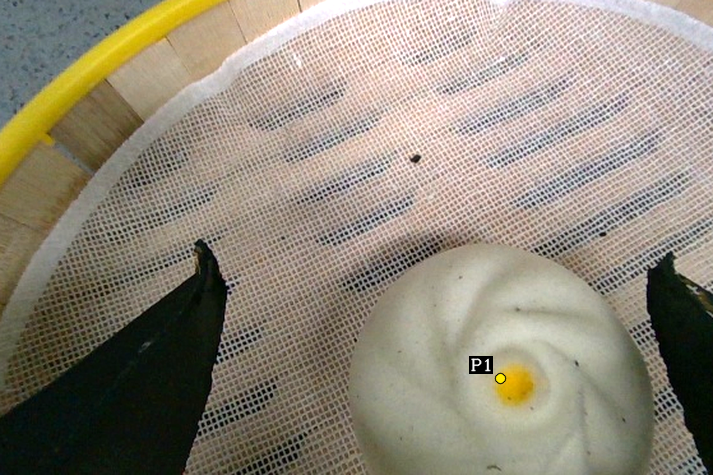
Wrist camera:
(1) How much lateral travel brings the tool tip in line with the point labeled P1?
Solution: 0.4 in to the right
